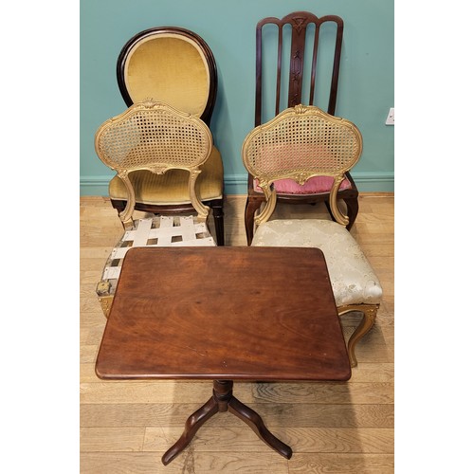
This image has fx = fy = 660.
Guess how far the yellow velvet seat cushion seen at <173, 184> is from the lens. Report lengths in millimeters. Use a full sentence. The yellow velvet seat cushion seen at <173, 184> is at a depth of 2661 millimeters.
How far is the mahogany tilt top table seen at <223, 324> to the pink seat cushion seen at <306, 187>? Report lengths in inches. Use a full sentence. In the real scene, the mahogany tilt top table seen at <223, 324> and the pink seat cushion seen at <306, 187> are separated by 38.3 inches, point to point.
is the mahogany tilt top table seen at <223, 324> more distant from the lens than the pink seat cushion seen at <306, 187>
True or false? False
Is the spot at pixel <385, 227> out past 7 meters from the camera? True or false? False
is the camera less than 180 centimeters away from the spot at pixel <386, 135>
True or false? False
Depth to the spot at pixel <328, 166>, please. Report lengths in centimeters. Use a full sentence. In camera coordinates, the spot at pixel <328, 166> has a depth of 247.7 centimeters.
